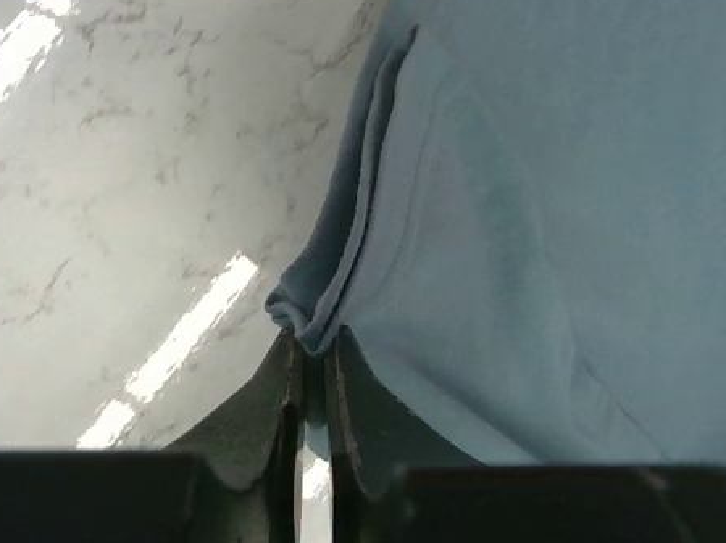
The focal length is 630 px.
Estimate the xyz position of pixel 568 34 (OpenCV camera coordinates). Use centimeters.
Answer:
(8.4, -9.7, 26.3)

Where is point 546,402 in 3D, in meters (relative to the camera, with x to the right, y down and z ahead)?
(0.089, 0.064, 0.314)

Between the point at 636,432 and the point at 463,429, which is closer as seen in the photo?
the point at 463,429

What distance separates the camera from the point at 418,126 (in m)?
0.236

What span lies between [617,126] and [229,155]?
0.172 meters

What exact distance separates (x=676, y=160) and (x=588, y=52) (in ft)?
0.251

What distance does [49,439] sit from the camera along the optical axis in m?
0.248

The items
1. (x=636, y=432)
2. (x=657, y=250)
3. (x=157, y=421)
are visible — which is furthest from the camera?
(x=636, y=432)

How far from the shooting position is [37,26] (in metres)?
0.200

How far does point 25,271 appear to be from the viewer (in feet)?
0.734

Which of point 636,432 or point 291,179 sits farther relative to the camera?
point 636,432

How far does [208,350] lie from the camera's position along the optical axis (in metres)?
0.260

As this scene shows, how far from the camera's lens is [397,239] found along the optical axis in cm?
24.3

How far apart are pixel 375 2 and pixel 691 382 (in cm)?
26.2

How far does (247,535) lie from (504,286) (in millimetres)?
246

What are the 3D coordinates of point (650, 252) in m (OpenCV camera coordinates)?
(0.141, -0.010, 0.319)

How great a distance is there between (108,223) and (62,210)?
0.017 m

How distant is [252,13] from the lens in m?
0.223

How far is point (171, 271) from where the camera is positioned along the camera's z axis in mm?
243

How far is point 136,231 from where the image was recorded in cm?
23.3

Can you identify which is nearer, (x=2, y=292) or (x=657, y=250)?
(x=2, y=292)

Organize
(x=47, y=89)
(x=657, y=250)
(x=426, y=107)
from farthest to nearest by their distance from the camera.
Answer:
(x=657, y=250)
(x=426, y=107)
(x=47, y=89)
